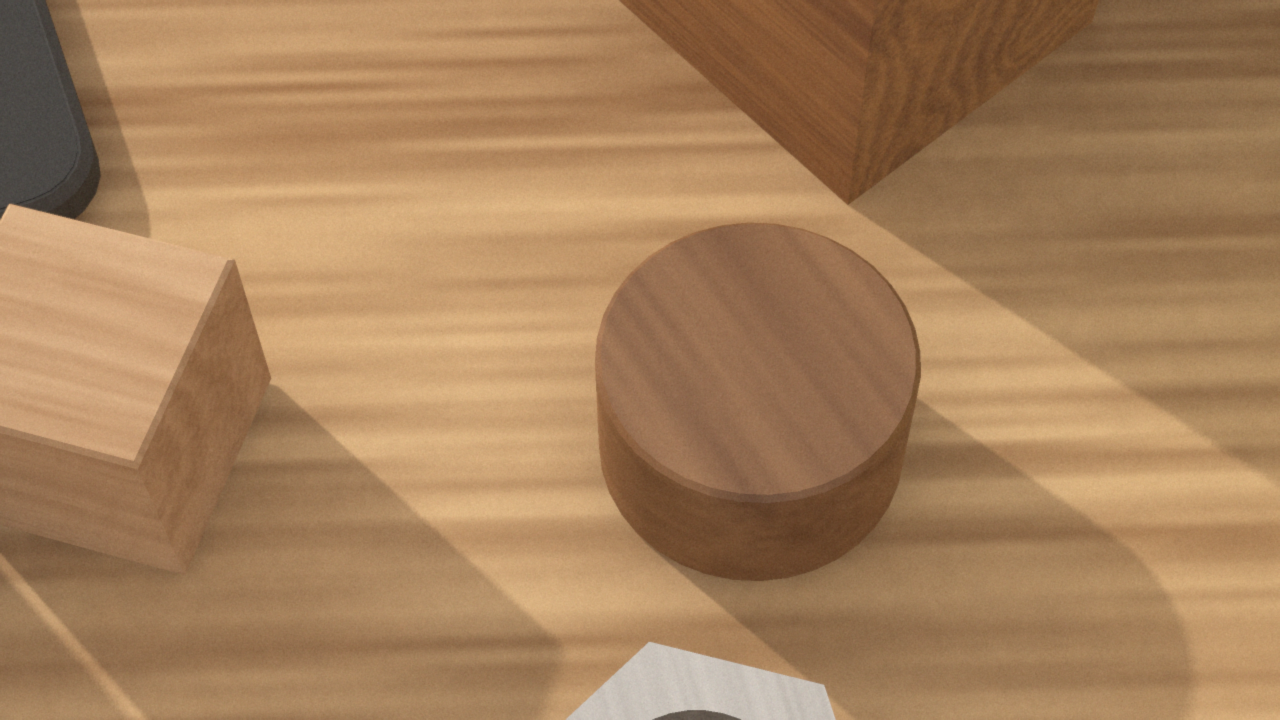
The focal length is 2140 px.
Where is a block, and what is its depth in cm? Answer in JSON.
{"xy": [119, 386], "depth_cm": 27.1}
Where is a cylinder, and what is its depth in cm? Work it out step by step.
Pixel: (755, 399)
Endpoints: (758, 223), (758, 580)
Span in pixels = 580 - 223 = 357 px
Physical span: about 4.8 cm
Distance from the camera = focal length * physical span / span in pixels = 2140 * 4.8 / 357 = 28.8 cm
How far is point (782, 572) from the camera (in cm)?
29.0
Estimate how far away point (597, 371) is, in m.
0.28
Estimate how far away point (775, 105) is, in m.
0.32
